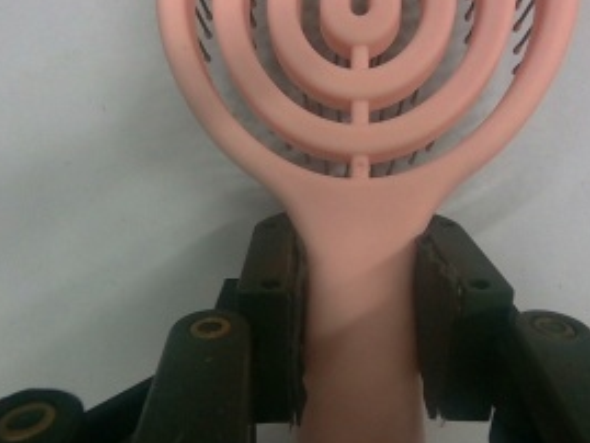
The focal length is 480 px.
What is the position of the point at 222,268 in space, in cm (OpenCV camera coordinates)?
(-1.7, 1.1, 11.2)

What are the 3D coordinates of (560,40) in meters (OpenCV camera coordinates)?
(0.039, -0.027, 0.069)

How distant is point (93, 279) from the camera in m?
0.114

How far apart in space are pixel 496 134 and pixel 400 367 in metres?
0.039

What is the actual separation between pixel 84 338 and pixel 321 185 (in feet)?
0.241

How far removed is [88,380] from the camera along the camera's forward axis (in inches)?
4.36

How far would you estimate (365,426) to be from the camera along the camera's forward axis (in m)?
0.072

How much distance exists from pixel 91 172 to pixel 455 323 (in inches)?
3.70

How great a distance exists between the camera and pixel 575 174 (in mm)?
106

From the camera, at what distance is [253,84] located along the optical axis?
0.243 feet

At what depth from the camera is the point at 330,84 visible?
7.3cm

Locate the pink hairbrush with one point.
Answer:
(360, 139)

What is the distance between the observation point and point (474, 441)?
0.098 m

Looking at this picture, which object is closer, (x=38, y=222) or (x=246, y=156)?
(x=246, y=156)

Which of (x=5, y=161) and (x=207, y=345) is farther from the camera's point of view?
(x=5, y=161)

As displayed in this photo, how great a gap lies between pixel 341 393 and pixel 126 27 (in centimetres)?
10.4

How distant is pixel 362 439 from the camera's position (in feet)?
0.235
